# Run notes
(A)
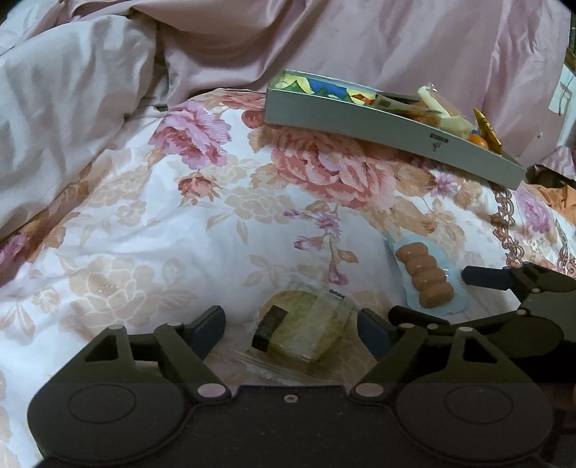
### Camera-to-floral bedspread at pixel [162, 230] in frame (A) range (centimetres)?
20.1 centimeters

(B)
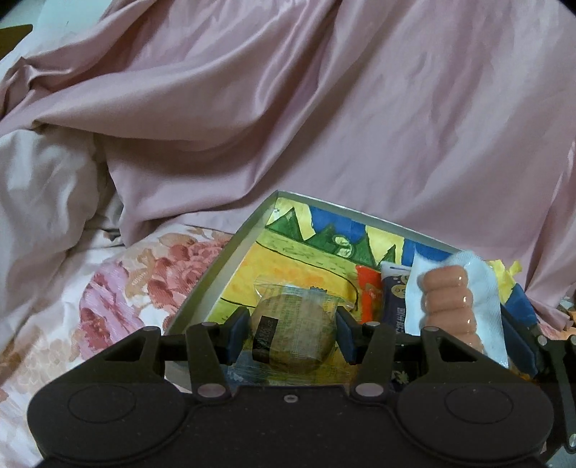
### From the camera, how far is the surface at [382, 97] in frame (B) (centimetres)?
35.8 centimeters

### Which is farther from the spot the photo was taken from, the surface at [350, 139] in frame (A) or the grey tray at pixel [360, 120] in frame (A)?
the surface at [350, 139] in frame (A)

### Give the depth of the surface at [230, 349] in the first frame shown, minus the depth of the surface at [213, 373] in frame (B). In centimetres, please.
7.4 centimeters

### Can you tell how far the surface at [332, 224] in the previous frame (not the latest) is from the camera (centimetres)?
24.5 centimeters

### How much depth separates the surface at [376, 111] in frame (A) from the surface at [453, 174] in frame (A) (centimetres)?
5.4 centimeters

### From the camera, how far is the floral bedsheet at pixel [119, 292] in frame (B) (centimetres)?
20.0 centimeters

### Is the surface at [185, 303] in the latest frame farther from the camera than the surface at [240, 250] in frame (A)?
no

